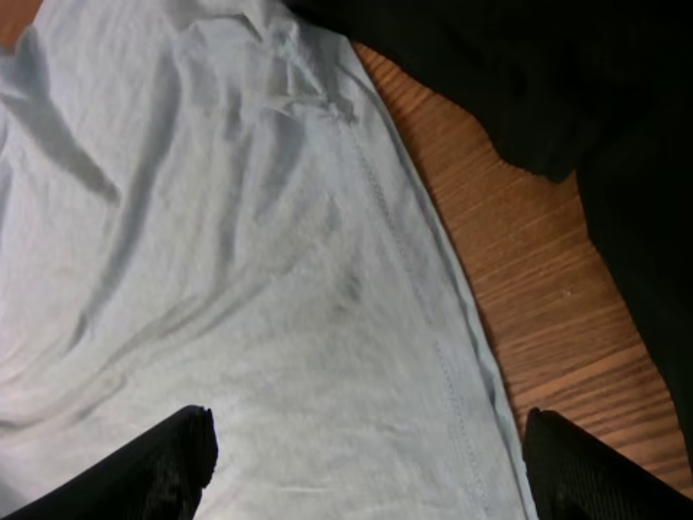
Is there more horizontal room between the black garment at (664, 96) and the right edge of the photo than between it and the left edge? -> no
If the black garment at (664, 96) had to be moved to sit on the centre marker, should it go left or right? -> left
